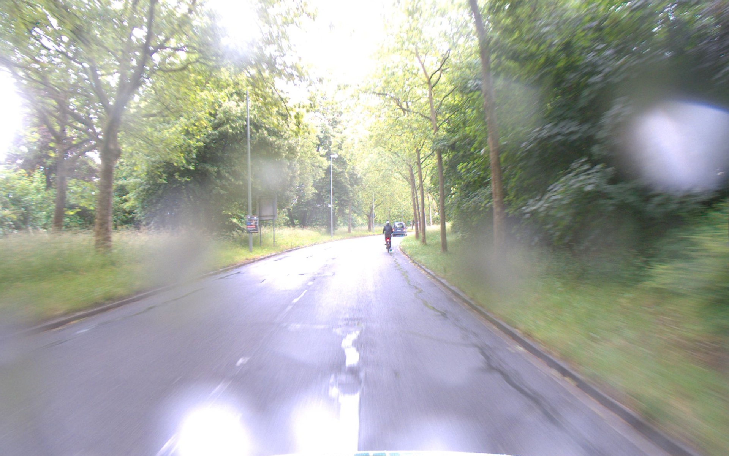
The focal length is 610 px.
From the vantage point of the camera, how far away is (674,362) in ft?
19.1

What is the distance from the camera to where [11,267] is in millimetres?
13996

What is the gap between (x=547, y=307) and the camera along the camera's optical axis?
965 centimetres

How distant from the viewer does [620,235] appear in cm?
1458

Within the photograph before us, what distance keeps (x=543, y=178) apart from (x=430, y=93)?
8598 mm

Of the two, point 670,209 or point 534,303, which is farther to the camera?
point 670,209

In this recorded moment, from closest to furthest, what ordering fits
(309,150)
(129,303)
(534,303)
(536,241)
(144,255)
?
(534,303) → (129,303) → (536,241) → (144,255) → (309,150)

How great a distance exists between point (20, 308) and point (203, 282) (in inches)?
325

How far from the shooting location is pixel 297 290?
49.9 ft

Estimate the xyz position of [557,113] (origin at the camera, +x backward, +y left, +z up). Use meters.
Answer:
(-14.73, -4.65, 2.63)

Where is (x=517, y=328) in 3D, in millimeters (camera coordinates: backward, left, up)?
(-8812, -2196, -1378)

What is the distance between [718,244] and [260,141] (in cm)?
3229

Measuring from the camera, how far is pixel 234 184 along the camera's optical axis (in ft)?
118

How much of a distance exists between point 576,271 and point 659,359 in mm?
8934

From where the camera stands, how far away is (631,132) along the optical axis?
11912 millimetres

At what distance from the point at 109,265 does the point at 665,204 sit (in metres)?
16.0

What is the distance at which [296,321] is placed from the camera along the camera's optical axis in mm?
10232

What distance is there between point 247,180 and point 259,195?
1747 millimetres

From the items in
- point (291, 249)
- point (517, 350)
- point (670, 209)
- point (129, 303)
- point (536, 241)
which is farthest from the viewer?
point (291, 249)

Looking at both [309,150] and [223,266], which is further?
[309,150]

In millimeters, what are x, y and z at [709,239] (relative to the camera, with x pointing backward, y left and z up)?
(-5673, -3208, -103)

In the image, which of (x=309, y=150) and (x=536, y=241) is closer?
(x=536, y=241)

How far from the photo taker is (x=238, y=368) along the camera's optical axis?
22.2 feet
